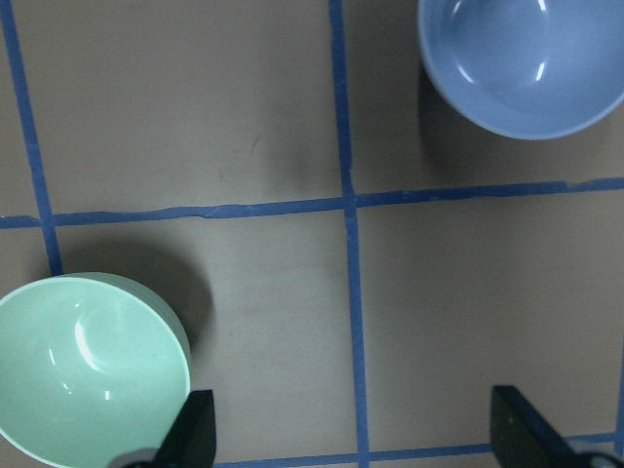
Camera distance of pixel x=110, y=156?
35.1 centimetres.

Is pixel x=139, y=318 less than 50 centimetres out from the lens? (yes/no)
Yes.

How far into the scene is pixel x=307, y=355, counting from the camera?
39.3 centimetres.

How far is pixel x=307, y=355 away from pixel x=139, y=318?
14.3 centimetres.

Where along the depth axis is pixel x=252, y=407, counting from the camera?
40.2 centimetres.

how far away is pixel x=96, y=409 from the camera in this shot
35.9 centimetres.

